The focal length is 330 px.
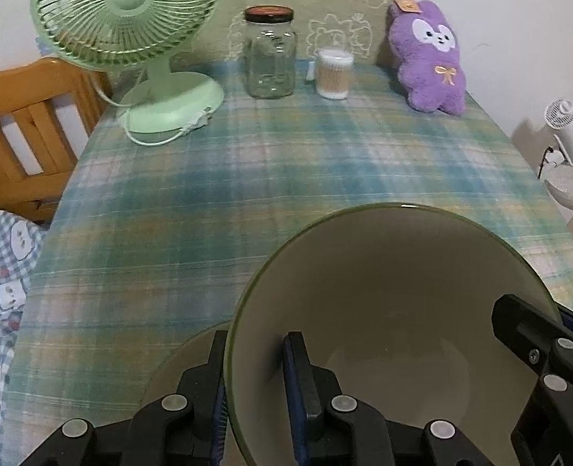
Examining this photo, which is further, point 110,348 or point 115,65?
point 115,65

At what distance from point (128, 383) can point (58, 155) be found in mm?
614

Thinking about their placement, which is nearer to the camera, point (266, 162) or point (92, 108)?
point (266, 162)

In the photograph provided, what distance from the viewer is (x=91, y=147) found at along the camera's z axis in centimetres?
40.0

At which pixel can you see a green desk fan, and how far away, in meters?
[129, 17], 0.252 meters

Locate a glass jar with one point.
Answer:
(269, 51)

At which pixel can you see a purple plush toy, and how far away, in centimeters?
[430,54], 44.8 centimeters

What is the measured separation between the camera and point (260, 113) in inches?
17.83

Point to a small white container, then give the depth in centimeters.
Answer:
[334, 73], 45.8 centimeters

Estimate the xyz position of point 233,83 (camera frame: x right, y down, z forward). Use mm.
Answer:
(-86, -256, 513)

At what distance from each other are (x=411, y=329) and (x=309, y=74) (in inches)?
18.31

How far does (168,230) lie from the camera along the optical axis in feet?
1.027

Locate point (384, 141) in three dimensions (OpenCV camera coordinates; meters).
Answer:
(0.137, -0.128, 0.429)

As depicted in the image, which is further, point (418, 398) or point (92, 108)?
point (92, 108)

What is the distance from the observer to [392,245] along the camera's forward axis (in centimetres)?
13.5

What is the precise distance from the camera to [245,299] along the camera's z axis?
4.05 inches

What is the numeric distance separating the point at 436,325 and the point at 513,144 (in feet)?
1.722

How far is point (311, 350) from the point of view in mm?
133

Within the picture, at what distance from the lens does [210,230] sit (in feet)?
1.033

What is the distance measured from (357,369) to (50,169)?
30.97 inches

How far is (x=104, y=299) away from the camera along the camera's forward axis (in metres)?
0.260
